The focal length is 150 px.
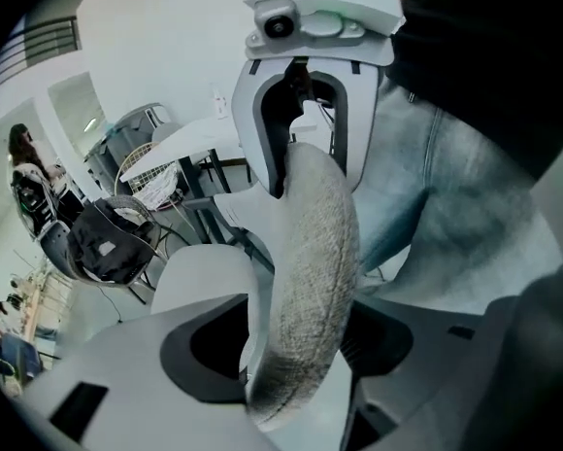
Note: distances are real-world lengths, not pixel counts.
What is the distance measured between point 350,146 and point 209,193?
176.0 centimetres

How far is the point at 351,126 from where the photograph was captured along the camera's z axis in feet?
0.248

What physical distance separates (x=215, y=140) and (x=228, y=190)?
2.627ft

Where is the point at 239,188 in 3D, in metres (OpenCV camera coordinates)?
(-0.460, -0.403, 1.521)

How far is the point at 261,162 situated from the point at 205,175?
2.123 meters

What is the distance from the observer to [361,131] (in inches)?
2.96

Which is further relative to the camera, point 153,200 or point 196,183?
point 153,200

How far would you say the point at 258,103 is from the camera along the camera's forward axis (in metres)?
0.082

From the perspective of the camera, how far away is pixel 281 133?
0.109m

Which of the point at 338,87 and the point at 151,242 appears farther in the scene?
the point at 151,242

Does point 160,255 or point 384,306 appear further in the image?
point 160,255

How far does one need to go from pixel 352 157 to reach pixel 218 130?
1.648 ft

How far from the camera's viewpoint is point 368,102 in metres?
0.065

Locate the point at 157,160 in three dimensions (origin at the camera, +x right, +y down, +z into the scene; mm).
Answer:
(-387, -195, 352)

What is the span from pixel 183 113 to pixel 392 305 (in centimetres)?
211.4

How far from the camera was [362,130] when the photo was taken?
0.075 metres

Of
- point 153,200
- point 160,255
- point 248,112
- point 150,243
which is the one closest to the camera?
point 248,112

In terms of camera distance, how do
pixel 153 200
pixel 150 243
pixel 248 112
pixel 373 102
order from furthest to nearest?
pixel 153 200 > pixel 150 243 > pixel 248 112 > pixel 373 102

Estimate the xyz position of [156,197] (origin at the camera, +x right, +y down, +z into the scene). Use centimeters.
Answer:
(-76.2, -15.9, 73.0)

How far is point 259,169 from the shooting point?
105 mm

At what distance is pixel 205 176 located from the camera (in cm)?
182.0

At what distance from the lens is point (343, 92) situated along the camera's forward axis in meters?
0.066

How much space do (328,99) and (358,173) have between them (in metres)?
0.061
